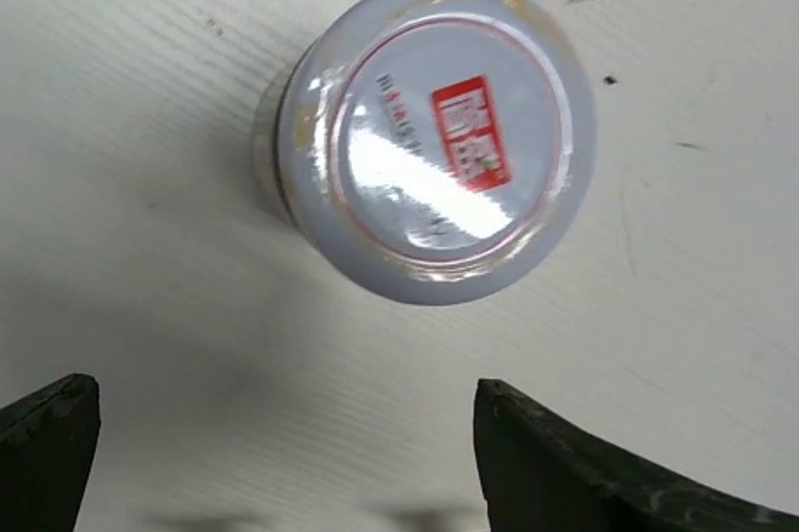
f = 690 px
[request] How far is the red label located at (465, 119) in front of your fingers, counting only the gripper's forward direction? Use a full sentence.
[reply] The approach-axis offset between the TCP and the red label located at (465, 119) is 25 millimeters.
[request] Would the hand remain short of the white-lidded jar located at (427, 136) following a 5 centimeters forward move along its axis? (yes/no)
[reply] No.
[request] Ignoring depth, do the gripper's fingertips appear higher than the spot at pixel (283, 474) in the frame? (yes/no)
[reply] Yes.
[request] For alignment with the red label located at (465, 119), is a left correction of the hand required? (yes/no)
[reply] No.
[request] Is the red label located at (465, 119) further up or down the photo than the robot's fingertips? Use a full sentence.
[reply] The red label located at (465, 119) is further up in the photo.
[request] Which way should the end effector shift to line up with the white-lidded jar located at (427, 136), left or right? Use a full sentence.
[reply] Relative to the end effector, the white-lidded jar located at (427, 136) falls on the right.
